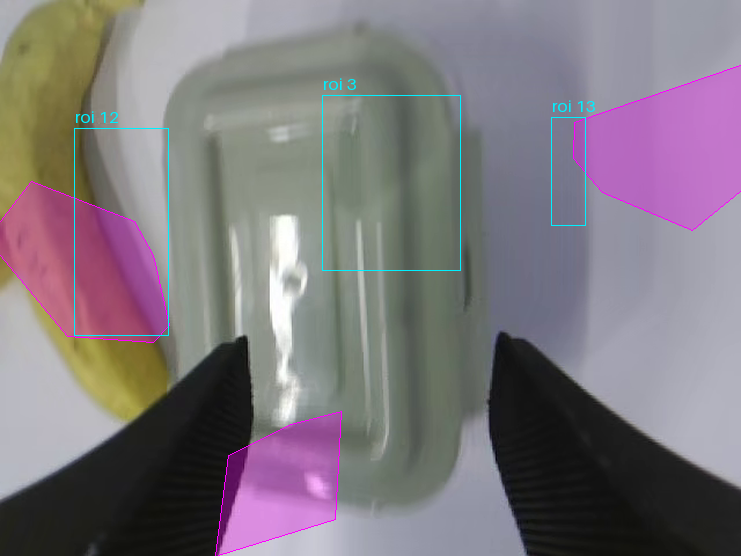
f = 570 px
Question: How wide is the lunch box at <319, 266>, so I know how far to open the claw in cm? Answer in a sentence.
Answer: In reality, the lunch box at <319, 266> is 11.2 cm wide.

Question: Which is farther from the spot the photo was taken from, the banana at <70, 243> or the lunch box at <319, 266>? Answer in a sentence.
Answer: In this photo, of the banana at <70, 243> and the lunch box at <319, 266>, the more distant one is the banana.

